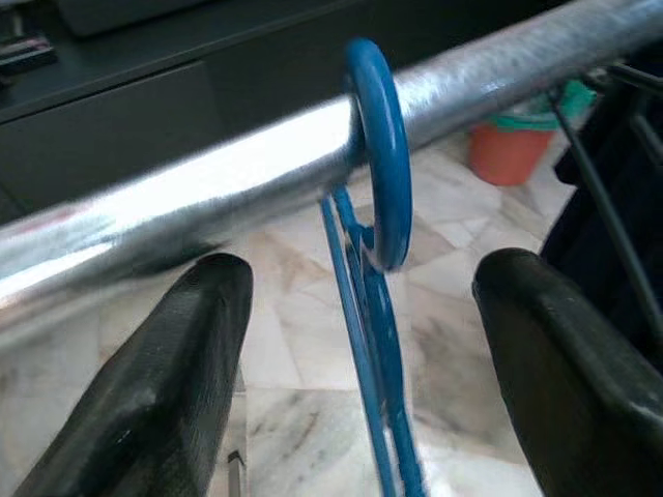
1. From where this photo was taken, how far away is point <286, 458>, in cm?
80.0 centimeters
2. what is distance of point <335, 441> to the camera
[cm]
81.6 centimeters
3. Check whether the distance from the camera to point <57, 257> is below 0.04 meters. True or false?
false
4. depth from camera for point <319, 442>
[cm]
81.6 centimeters
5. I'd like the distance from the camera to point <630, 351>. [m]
0.061 meters
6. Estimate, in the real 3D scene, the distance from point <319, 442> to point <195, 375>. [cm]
83.6 centimeters
